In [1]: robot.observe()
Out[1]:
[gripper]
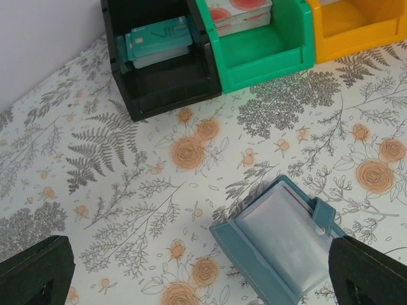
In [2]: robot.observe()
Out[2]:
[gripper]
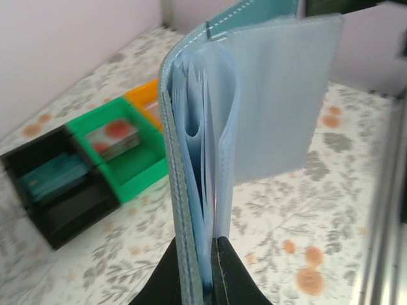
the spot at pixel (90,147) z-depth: 18.2 inches
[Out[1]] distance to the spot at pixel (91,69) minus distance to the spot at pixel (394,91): 3.0 inches
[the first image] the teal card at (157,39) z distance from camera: 15.8 inches
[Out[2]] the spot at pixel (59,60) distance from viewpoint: 24.2 inches
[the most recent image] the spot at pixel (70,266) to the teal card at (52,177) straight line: 6.4 inches
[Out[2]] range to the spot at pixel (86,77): 27.6 inches
